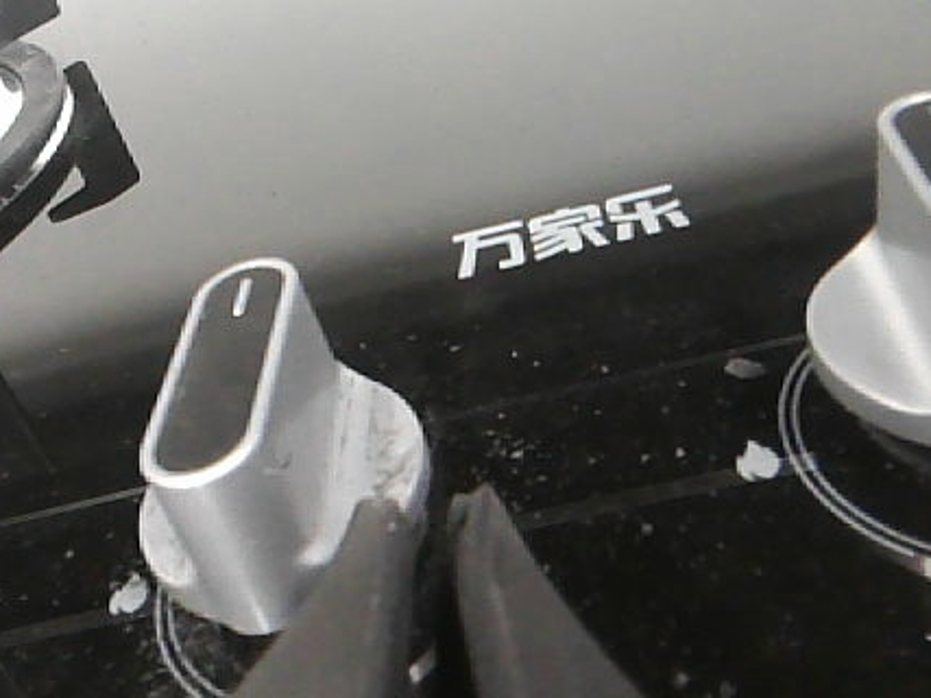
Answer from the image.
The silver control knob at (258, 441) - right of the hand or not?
no

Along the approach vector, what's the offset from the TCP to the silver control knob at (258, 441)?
2.0 cm

